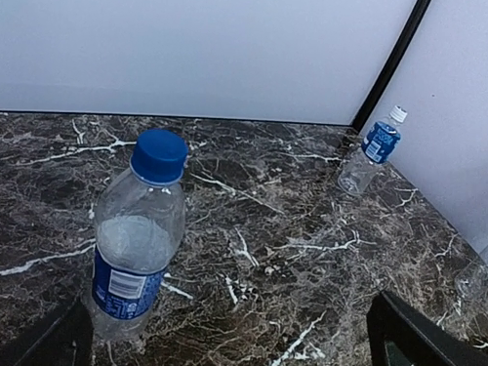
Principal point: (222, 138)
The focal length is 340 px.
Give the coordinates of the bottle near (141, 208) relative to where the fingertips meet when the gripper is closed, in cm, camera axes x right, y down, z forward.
(-5.0, -1.3, 9.5)
